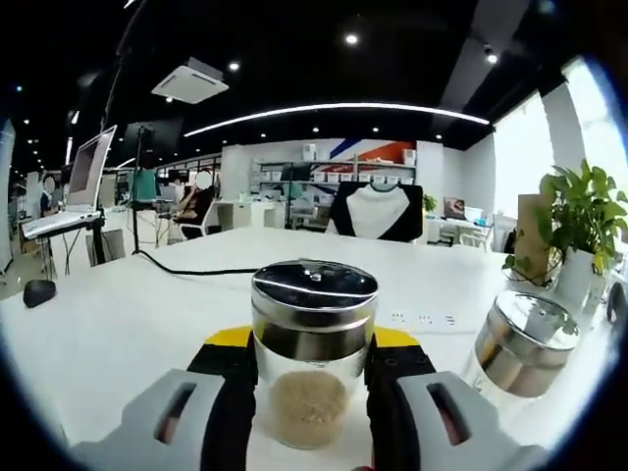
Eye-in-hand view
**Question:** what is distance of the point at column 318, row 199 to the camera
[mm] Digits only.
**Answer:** 4995

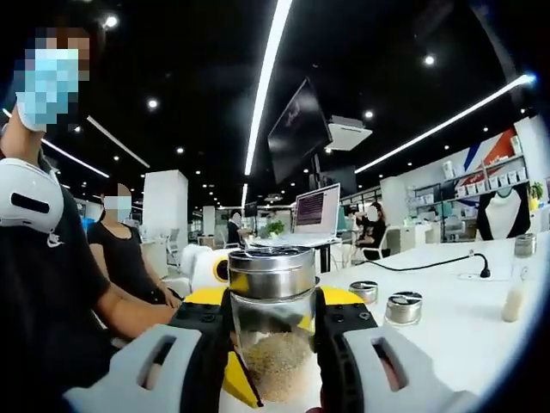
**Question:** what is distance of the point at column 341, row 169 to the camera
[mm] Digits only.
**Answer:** 1964

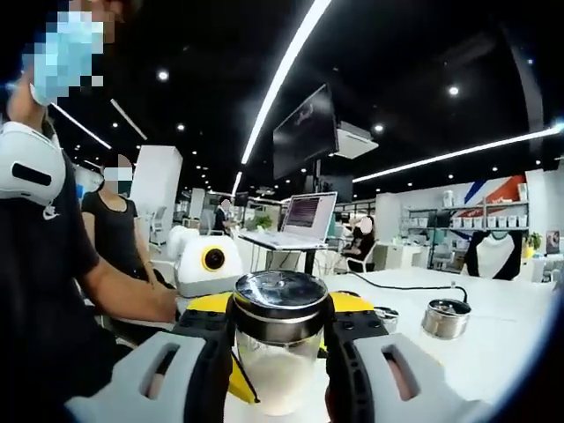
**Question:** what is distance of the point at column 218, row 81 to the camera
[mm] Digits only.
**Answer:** 2286

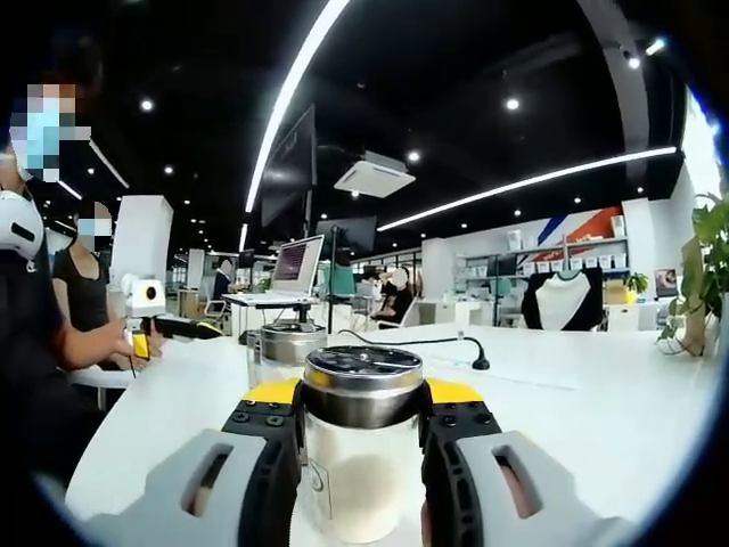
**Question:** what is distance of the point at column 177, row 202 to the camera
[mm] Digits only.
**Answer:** 4243

